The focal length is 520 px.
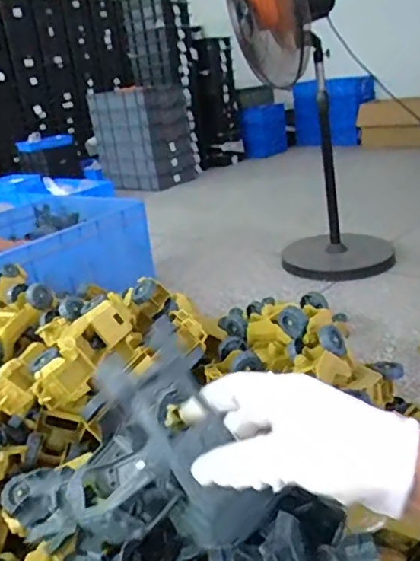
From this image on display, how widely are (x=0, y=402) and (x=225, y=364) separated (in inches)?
10.17

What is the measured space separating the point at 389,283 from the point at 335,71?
60.4cm

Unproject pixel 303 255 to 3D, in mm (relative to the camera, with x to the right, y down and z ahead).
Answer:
(301, -81, 1647)

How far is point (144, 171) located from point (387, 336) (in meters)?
1.954

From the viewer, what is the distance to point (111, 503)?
35.6cm

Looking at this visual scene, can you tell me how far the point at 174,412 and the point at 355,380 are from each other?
363 millimetres

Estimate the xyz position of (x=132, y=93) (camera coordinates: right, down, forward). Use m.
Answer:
(-0.395, -0.947, 2.593)

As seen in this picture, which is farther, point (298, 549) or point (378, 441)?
point (298, 549)

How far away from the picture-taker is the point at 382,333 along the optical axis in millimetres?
1245

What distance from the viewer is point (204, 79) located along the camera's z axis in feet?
9.114

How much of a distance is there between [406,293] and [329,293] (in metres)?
0.216

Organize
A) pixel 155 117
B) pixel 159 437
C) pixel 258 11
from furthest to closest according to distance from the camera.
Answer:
pixel 155 117
pixel 258 11
pixel 159 437

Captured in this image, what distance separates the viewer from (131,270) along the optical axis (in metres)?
1.572

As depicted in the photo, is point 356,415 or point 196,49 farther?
point 196,49

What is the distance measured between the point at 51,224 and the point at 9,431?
3.603 feet

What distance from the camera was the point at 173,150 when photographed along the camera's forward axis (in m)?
2.822

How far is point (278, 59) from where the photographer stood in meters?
1.406

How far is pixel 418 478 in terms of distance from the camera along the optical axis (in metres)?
0.279

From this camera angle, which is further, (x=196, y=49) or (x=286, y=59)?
(x=196, y=49)

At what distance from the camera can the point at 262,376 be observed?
33.9 centimetres

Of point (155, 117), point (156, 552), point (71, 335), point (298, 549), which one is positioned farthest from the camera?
point (155, 117)

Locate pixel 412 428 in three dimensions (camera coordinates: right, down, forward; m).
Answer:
(0.114, 0.083, 0.290)

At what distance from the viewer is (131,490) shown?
1.147ft
